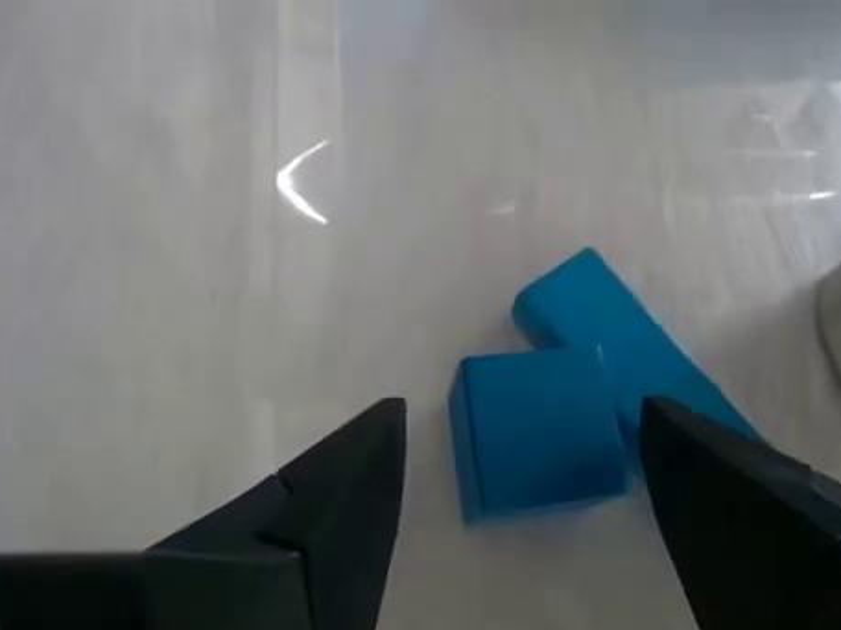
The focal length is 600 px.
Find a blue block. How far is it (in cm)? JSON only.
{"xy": [535, 433], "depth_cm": 11.2}
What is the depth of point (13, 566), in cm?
3.5
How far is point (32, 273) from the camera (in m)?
0.139
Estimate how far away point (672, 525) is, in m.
0.097
